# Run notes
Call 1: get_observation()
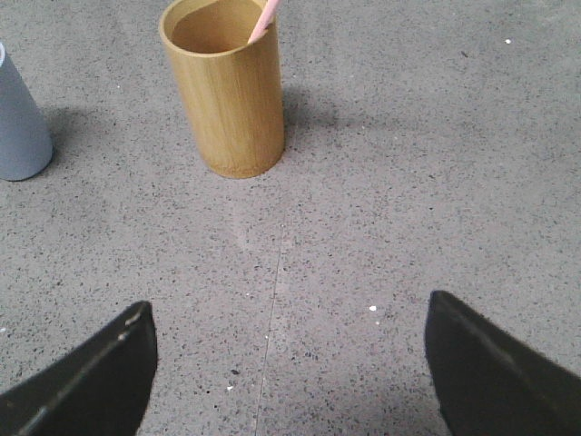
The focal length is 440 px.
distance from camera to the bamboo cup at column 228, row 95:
308 millimeters
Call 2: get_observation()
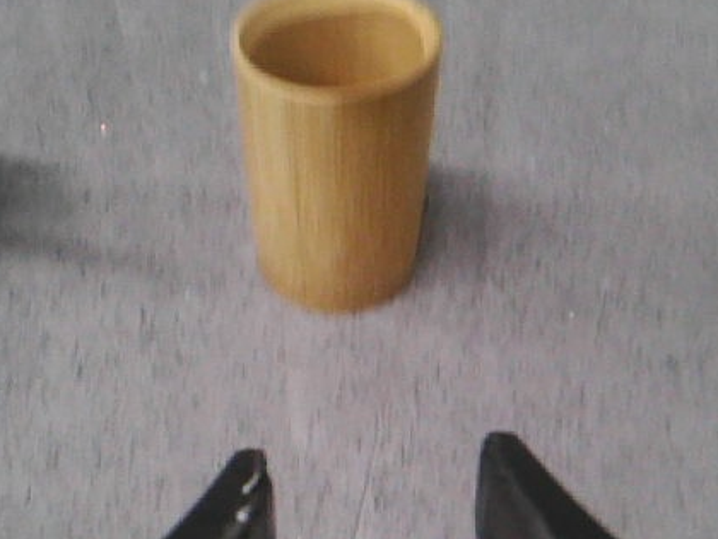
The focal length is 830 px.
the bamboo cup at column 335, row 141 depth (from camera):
298 millimeters
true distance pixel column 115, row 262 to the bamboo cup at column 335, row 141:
165 millimeters
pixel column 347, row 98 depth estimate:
287 millimeters
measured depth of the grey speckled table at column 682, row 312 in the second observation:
394 millimeters
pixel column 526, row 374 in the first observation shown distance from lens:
76 millimeters
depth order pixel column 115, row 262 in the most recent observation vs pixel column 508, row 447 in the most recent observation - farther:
pixel column 115, row 262 in the most recent observation
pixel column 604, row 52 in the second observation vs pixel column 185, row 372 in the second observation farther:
pixel column 604, row 52 in the second observation
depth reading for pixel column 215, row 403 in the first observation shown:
290 millimeters
